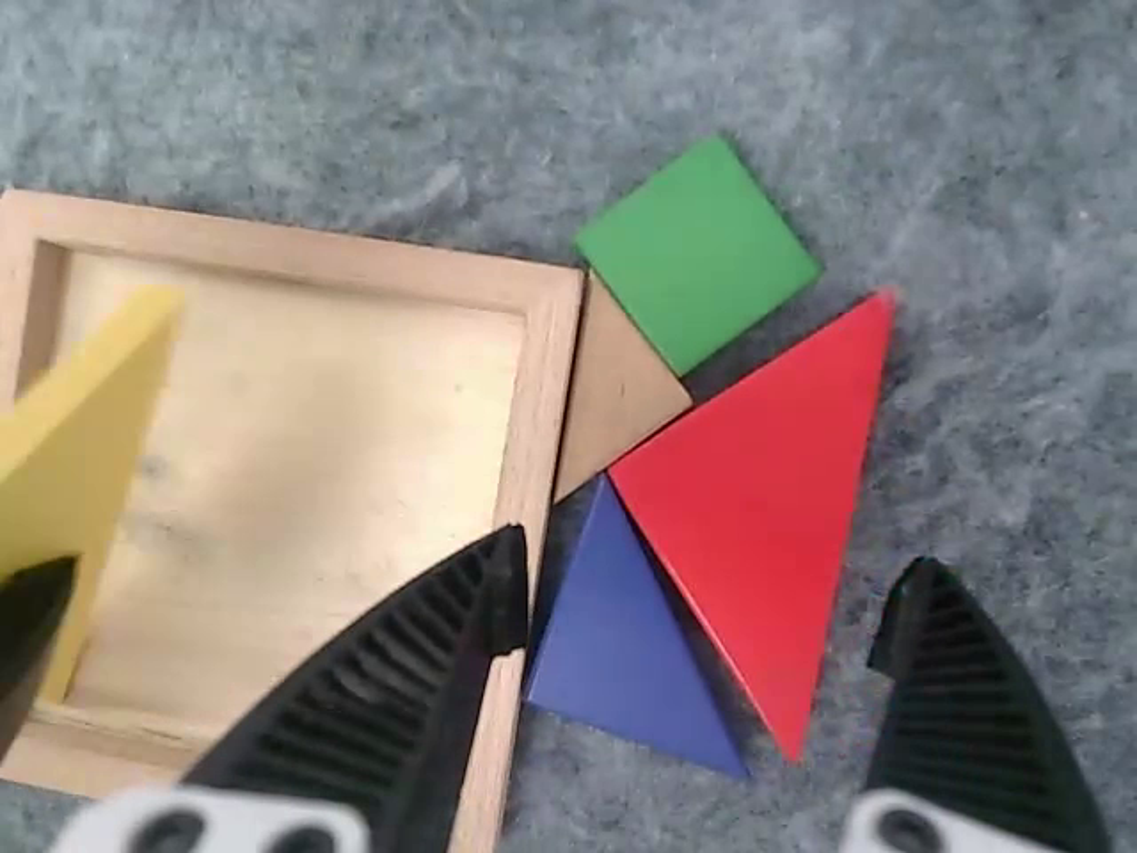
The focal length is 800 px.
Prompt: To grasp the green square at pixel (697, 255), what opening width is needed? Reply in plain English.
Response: I'd estimate 1.4 inches.

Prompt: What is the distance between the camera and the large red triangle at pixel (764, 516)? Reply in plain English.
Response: The camera is 6.2 inches from the large red triangle at pixel (764, 516).

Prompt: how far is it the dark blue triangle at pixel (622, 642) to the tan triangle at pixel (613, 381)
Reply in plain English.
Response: 2.1 inches

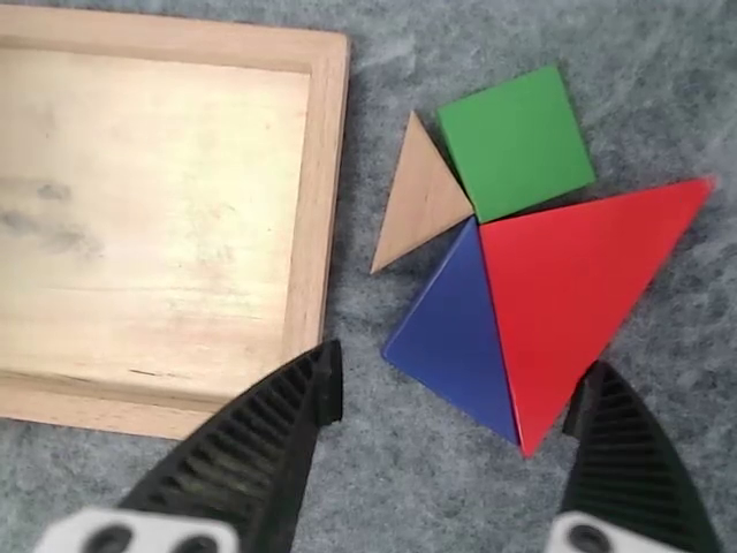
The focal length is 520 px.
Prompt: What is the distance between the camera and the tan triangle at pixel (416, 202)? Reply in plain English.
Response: The camera is 5.9 inches from the tan triangle at pixel (416, 202).

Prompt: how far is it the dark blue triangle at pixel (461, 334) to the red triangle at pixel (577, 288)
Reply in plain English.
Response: 1.4 inches

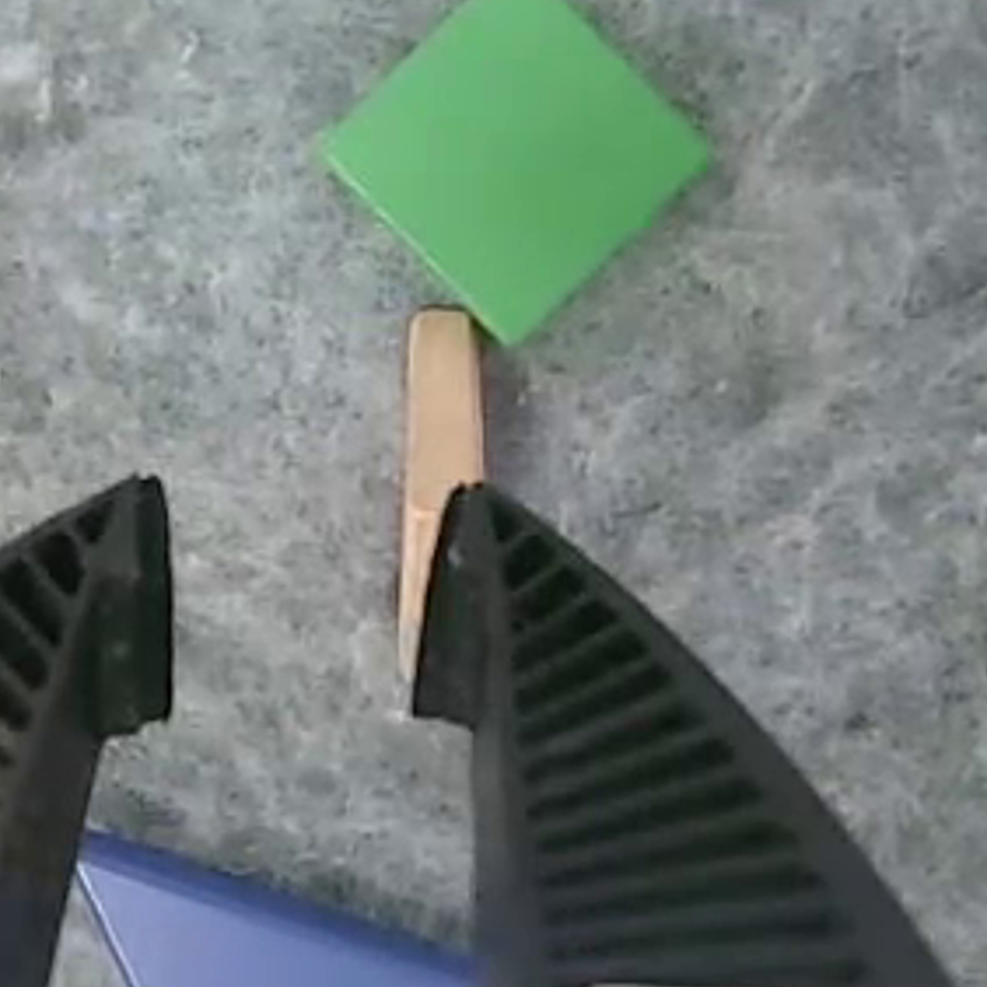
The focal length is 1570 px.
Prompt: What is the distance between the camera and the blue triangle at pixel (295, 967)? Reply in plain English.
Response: The camera is 7.7 inches from the blue triangle at pixel (295, 967).

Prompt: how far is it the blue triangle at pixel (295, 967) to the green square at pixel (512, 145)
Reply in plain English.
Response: 4.2 inches

